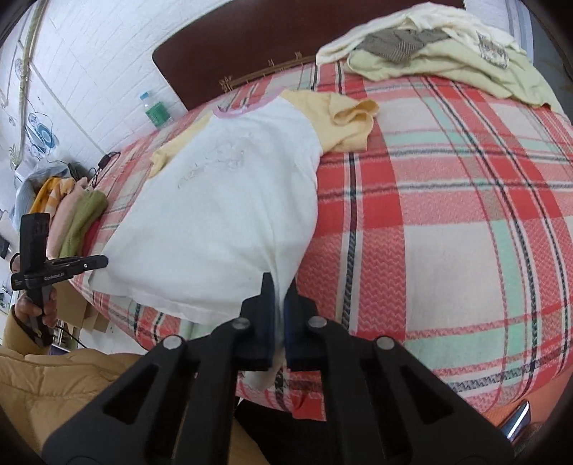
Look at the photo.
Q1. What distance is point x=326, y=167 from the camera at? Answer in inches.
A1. I'd estimate 8.8 inches.

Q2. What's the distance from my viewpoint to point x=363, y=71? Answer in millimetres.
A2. 288 millimetres, roughly.

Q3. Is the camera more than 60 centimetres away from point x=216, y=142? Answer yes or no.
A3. No.

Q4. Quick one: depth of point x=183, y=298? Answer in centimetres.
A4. Close to 17.0 centimetres.

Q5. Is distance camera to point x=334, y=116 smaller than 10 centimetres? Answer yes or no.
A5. No.

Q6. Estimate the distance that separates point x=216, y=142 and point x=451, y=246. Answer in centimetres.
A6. Best guess: 32.6 centimetres.

